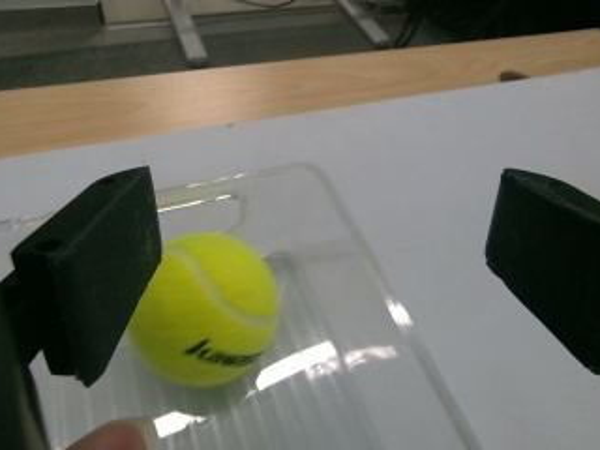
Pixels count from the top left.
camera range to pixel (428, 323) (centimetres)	24.0
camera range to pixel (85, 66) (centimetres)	136.6
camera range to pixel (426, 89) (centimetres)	42.7
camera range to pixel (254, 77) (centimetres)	39.0
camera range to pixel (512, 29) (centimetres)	144.0
